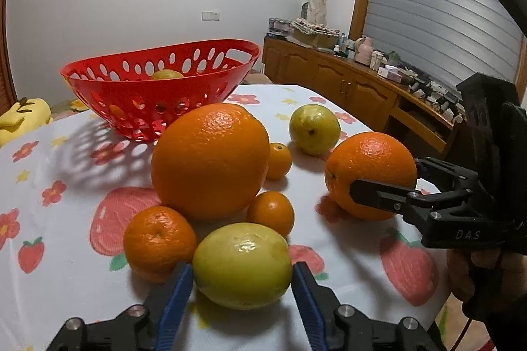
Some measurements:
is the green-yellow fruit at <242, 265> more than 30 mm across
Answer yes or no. Yes.
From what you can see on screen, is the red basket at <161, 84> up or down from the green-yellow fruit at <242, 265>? Up.
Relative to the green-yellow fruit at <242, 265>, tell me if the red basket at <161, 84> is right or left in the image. Left.
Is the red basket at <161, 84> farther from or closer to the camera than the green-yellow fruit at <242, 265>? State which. Farther.
